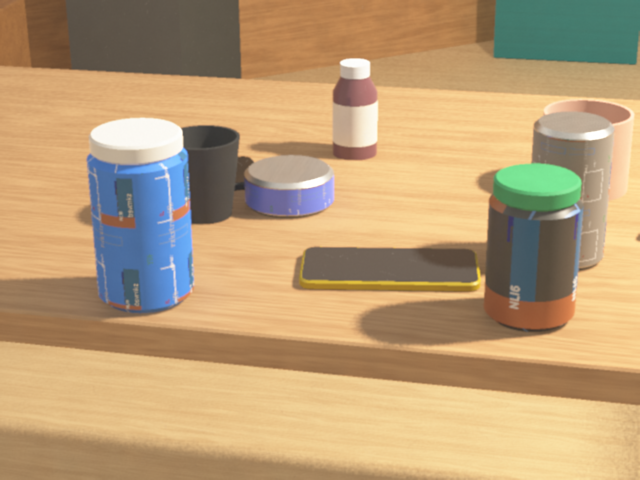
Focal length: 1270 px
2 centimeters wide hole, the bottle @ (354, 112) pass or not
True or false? false
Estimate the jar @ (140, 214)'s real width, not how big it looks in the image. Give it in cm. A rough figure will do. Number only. 7
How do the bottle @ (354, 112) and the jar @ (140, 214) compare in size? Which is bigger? jar
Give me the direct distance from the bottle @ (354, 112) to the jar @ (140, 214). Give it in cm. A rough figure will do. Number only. 40
